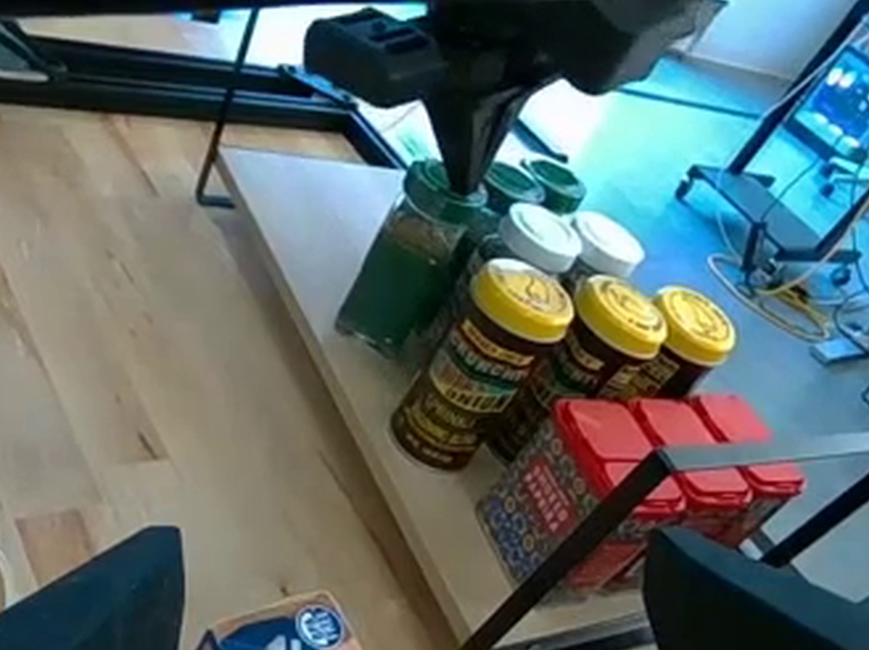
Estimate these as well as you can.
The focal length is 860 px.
Trimming the image upward from its lower edge, which of the green-lidded spice jar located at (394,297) or the green lid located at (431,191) is the first to be trimmed off?
The green-lidded spice jar

Does a band rising from the image's bottom edge touch the green lid before it touches the green-lidded spice jar?
No

